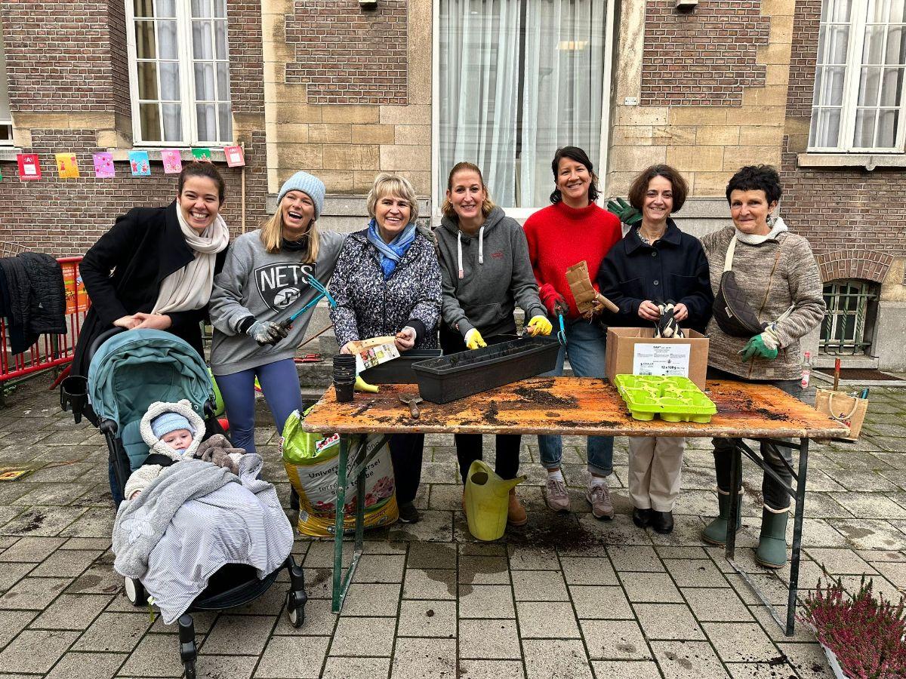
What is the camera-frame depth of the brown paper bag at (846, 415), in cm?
297.3
